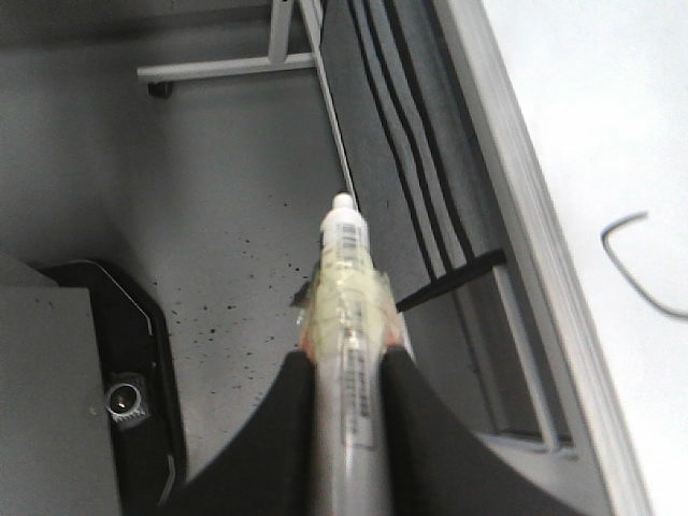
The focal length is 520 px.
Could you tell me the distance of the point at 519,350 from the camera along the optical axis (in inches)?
15.82

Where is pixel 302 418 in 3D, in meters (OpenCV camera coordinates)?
(-0.008, 0.028, 0.086)

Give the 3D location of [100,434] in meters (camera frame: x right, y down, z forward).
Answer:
(-0.359, 0.272, 0.768)

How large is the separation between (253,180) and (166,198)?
7.21 inches

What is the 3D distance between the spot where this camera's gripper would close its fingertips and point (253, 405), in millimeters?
960

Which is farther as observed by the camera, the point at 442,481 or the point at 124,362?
the point at 124,362

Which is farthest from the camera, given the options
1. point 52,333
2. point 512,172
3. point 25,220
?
point 25,220

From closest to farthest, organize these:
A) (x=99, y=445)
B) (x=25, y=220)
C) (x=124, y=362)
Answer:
(x=99, y=445) < (x=124, y=362) < (x=25, y=220)

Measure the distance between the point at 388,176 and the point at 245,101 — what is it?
71.7cm

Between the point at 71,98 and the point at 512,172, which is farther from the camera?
the point at 71,98

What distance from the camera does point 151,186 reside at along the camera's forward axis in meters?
1.099

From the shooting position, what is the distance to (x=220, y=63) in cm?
115.0

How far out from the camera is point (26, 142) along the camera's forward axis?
1.071 meters

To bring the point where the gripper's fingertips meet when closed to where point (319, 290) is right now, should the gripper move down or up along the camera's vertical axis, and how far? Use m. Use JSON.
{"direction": "up", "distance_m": 0.021}

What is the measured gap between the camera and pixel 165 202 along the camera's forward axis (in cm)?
109.6

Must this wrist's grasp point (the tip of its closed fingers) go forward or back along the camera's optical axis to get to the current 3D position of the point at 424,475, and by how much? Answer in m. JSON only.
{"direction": "back", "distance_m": 0.048}

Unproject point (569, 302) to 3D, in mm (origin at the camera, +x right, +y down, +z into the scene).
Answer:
(118, 30, 283)

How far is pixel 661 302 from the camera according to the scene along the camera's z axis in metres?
0.254

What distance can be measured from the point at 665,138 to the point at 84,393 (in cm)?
76.8

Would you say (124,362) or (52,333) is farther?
(124,362)

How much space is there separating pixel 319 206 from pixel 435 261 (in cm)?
68.4

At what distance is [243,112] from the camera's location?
1.173m

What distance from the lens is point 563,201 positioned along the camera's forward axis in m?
0.287

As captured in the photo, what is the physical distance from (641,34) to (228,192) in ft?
3.128

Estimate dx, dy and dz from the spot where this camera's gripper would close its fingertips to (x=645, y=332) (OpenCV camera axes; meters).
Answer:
(0.144, 0.010, 0.142)

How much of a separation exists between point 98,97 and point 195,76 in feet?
0.672

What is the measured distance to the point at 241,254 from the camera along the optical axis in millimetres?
1095
